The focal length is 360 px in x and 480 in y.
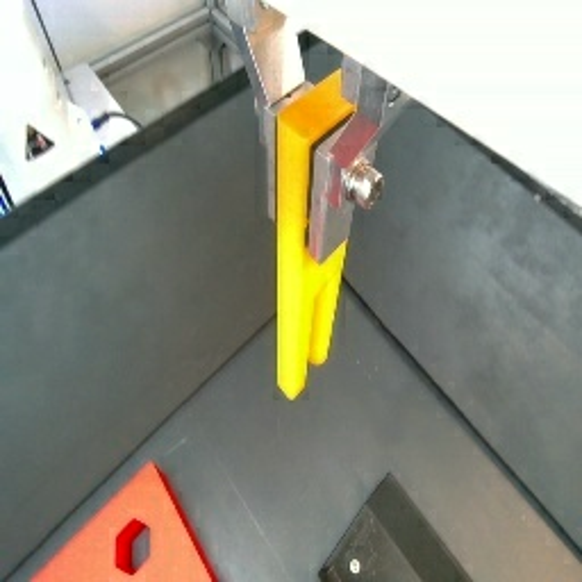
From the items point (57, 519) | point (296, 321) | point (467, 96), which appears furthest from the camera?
point (57, 519)

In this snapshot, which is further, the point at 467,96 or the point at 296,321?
the point at 296,321

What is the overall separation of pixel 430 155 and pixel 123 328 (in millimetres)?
404

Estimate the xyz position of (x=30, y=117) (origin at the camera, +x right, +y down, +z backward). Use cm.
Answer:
(-31.3, -16.3, -43.5)

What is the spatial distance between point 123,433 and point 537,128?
431 millimetres

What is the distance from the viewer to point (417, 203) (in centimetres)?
46.4

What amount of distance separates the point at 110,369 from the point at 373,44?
1.269 ft

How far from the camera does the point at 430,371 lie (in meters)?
0.458

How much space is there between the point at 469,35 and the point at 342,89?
0.153ft

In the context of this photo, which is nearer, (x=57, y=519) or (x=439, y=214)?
(x=57, y=519)

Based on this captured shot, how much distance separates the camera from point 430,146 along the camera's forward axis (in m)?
0.455

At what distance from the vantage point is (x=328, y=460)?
1.382ft

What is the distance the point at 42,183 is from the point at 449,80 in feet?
1.761

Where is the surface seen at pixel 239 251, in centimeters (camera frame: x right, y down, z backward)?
(-5.6, -4.0, -45.0)

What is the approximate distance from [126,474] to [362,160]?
0.404m

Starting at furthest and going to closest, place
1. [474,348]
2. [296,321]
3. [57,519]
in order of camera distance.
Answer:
1. [474,348]
2. [57,519]
3. [296,321]

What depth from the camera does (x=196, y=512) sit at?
1.287 ft

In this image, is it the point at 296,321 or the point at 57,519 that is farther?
the point at 57,519

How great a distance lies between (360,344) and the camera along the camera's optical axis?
0.485 meters

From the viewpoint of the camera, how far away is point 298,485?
16.07 inches

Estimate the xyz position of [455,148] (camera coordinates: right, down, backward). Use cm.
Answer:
(21.4, -13.5, -44.1)

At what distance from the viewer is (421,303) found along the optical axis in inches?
18.22

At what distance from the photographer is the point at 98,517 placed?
0.342 m
